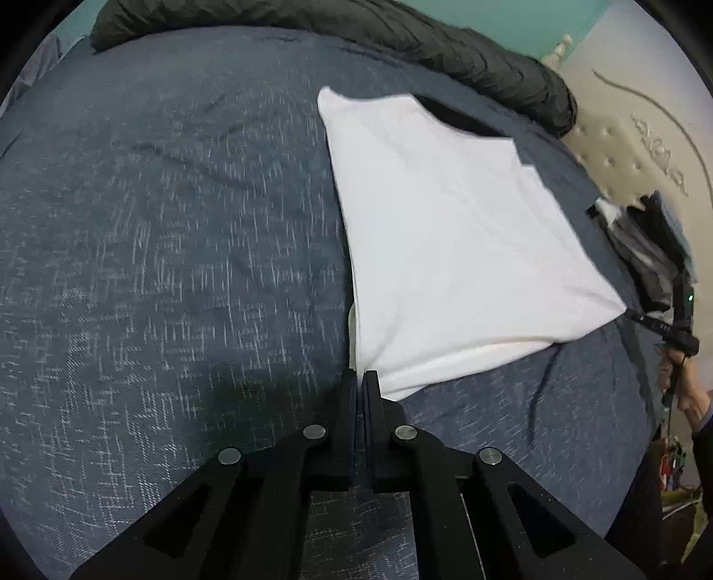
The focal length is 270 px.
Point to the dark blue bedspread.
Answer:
(156, 267)

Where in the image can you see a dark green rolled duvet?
(401, 40)

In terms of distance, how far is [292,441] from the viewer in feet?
0.253

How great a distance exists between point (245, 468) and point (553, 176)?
85.4 centimetres

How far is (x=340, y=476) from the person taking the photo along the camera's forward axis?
6.5 cm

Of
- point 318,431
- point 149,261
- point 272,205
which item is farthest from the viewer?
point 272,205

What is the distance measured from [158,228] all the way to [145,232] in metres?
0.011

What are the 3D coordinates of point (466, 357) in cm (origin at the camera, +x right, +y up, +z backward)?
(8.3, -4.1, -19.3)

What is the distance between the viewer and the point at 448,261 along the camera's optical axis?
21.0cm

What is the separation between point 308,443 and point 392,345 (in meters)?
0.098

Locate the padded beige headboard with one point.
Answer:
(624, 147)

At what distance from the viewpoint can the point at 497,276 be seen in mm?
229

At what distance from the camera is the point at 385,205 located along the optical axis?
214 mm

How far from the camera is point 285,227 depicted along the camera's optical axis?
19.1 centimetres

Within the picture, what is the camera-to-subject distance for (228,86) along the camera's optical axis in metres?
0.258

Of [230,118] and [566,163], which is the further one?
[566,163]

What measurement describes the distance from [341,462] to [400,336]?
0.349 ft

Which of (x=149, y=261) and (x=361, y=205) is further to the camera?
(x=361, y=205)

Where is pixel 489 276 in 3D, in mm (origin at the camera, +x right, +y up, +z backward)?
(118, 24, -223)

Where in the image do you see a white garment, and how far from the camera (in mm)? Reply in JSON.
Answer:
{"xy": [450, 241], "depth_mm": 222}

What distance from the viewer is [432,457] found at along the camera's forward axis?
6.6 centimetres
